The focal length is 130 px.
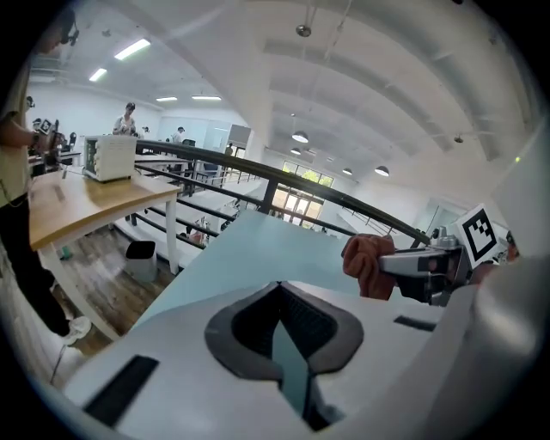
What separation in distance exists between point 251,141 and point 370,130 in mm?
4404

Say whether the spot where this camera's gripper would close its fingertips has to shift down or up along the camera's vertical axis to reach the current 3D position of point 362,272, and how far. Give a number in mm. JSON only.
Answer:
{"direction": "down", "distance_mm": 21}

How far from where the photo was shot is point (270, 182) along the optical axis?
31.20 inches

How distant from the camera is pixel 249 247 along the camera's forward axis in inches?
16.40

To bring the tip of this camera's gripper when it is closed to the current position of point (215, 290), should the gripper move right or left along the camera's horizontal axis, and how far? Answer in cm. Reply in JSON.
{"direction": "left", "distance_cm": 13.5}

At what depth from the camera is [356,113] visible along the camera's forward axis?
9.592 feet

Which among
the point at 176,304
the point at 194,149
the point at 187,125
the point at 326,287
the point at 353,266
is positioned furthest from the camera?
the point at 187,125

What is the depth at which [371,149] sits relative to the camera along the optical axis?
13.769ft

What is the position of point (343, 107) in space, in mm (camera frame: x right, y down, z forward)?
(2031, -3294, 2930)

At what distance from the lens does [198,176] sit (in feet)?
9.425

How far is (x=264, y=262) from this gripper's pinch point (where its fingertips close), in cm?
27.9

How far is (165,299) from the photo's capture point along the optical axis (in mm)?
173

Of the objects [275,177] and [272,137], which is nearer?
[275,177]

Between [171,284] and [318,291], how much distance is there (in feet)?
0.944

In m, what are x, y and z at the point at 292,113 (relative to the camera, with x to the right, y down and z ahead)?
(0.643, -3.950, 4.097)

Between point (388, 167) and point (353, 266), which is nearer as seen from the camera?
point (353, 266)

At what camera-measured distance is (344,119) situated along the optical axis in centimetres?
338.4

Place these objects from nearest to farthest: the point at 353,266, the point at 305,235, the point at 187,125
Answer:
the point at 353,266 → the point at 305,235 → the point at 187,125

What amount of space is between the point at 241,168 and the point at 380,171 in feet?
16.248

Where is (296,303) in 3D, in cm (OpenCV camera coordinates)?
(1.5, 5.9, 7.9)

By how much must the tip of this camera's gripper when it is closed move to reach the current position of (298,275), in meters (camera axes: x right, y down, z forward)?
(0.060, 0.119, 0.253)

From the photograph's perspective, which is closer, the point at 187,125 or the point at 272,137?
the point at 187,125

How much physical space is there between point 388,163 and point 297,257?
6.528 m

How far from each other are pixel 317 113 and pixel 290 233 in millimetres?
4961

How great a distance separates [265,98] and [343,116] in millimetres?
2561

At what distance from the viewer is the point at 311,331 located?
0.210 ft

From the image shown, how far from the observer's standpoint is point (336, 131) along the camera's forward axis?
13.639 feet
